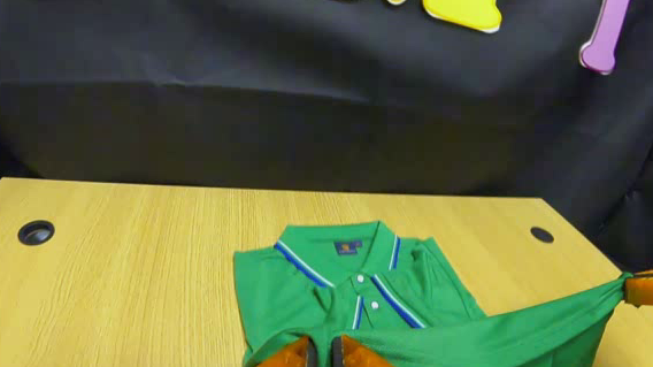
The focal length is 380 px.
<question>What's the range from the camera to the spot at [194, 358] (mm)? Roughly is fine. Write numbers in words.</question>
<answer>two hundred fifty-eight millimetres</answer>
<question>Please tell me whether the spot at [94, 77] or the spot at [221, 190] is farther from the camera.</question>
<answer>the spot at [221, 190]</answer>
<question>Can you see whether the spot at [38, 352] or the spot at [327, 109] is farther from the camera?</question>
<answer>the spot at [327, 109]</answer>
<question>From the camera, how far is the spot at [356, 230] (mm)? Roughly is fine. Write numbers in words.</question>
<answer>four hundred fifty-seven millimetres</answer>
<question>Need depth of the spot at [147, 53] from the camera. (in mm) Roughly is fine. Write numbers in words.</question>
<answer>three hundred eighty-three millimetres</answer>
